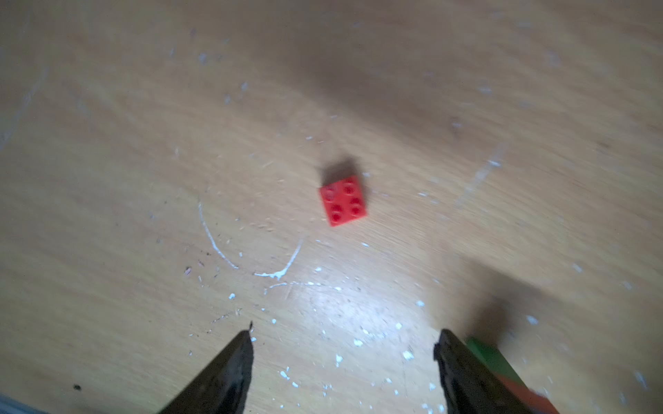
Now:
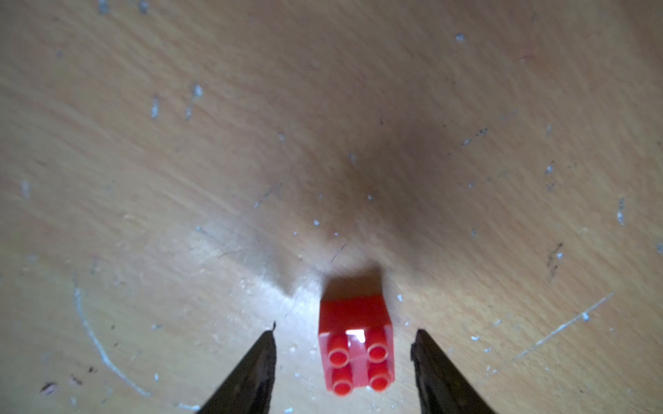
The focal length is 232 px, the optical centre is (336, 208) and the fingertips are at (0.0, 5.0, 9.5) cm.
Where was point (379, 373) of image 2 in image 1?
[353, 204]
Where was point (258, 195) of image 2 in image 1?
[279, 129]
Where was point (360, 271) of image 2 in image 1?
[338, 162]
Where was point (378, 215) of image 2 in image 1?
[341, 125]
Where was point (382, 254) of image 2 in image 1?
[348, 148]
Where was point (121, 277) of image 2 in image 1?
[219, 191]
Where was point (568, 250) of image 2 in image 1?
[462, 120]
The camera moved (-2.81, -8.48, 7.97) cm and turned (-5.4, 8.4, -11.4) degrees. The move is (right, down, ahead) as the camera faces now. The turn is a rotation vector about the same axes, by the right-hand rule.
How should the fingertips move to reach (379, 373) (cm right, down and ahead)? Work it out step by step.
In image 1: (353, 204)
Lens distortion: small
With the camera's turn undone = (353, 204) rotated by (5.4, -8.4, 11.4) degrees = (322, 182)
Shift in y = 182 - 373 = -191 px
Pixels from centre = 182 - 208 = -26 px
Depth = (focal length * move down - pixels from centre * move ahead) / shift = (232 * (-8.48) - (-26) * 7.97) / (-191) = (-1967.36 - (-207.22)) / (-191) = -1760.14 / (-191) = 9.2 cm
Right of the camera ≈ 1.7 cm
Down from the camera ≈ 6.1 cm
From the fingertips = (right, down, depth) - fingertips = (1.7, 6.1, 9.2) - (0.0, 5.0, 9.5) = (1.7, 1.1, -0.3) cm
If I closed now, would that point be between the fingertips? yes
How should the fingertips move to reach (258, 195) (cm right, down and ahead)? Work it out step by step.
In image 1: (279, 129)
Lens distortion: small
With the camera's turn undone = (279, 129) rotated by (5.4, -8.4, 11.4) degrees = (259, 85)
Shift in y = 85 - 195 = -110 px
Pixels from centre = 85 - 208 = -123 px
Depth = (focal length * move down - pixels from centre * move ahead) / shift = (232 * (-8.48) - (-123) * 7.97) / (-110) = (-1967.36 - (-980.31)) / (-110) = -987.05 / (-110) = 9.0 cm
Right of the camera = (x - centre x) * depth / focal length = (258 - 336) * 9.0 / 232 = -3.0 cm
Down from the camera = (y - centre y) * depth / focal length = (195 - 208) * 9.0 / 232 = -0.5 cm
From the fingertips = (right, down, depth) - fingertips = (-3.0, -0.5, 9.0) - (0.0, 5.0, 9.5) = (-3.0, -5.5, -0.5) cm
If I closed now, would that point be between the fingertips? no
